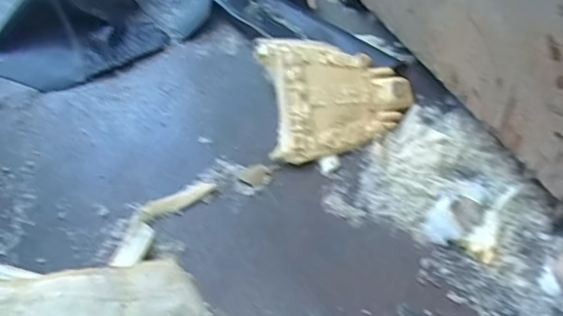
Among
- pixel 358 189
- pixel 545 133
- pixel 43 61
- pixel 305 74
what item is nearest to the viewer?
pixel 545 133

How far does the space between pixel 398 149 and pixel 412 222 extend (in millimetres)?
105

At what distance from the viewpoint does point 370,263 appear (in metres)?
0.578

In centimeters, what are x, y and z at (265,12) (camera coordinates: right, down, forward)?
(-2.5, -22.3, 80.5)

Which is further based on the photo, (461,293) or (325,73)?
(325,73)

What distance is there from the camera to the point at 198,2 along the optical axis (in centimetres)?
81.8

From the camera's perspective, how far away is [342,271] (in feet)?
1.880

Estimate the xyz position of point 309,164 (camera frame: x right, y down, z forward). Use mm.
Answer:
(34, 8, 656)

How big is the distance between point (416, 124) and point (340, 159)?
115 mm

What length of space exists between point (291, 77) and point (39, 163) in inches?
13.38

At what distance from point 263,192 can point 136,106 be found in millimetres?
228

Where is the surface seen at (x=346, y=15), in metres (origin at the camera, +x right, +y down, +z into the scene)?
(0.104, -0.226, 0.838)

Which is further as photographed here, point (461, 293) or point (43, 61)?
point (43, 61)

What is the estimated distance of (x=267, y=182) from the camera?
64.3 centimetres

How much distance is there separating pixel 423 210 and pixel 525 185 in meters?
0.126

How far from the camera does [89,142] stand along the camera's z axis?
27.05 inches

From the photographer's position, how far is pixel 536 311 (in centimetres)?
54.1

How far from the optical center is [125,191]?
2.089 feet

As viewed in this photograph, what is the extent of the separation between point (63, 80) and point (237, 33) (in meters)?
0.262

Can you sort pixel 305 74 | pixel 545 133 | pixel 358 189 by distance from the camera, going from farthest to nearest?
1. pixel 305 74
2. pixel 358 189
3. pixel 545 133

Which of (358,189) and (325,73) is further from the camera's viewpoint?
(325,73)

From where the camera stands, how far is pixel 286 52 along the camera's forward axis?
27.86 inches

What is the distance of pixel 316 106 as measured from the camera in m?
0.682
